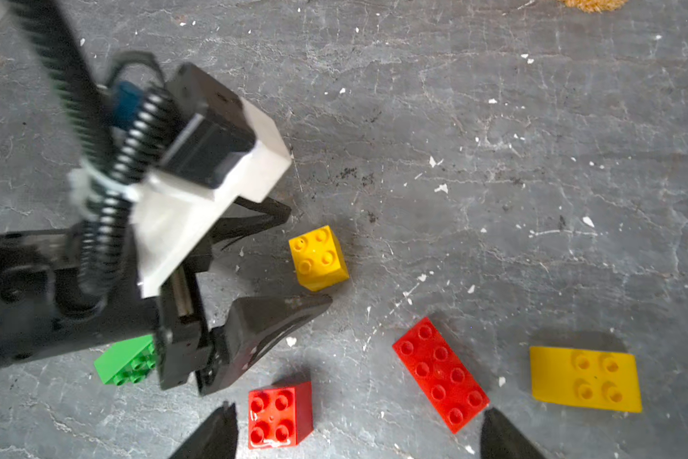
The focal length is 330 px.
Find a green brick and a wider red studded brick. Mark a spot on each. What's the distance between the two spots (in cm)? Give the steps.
Green brick: pixel (125, 364), depth ≈ 23.7 cm
Wider red studded brick: pixel (455, 395), depth ≈ 21.6 cm
Offset across the image ≈ 23.2 cm
Depth offset = 23.7 − 21.6 = 2.1 cm
Straight-line distance = √(offset across the image² + depth offset²) = √(23.2² + 2.1²) = 23.3 cm
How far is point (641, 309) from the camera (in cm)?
23.3
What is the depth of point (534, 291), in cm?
24.5
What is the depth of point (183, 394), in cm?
25.7
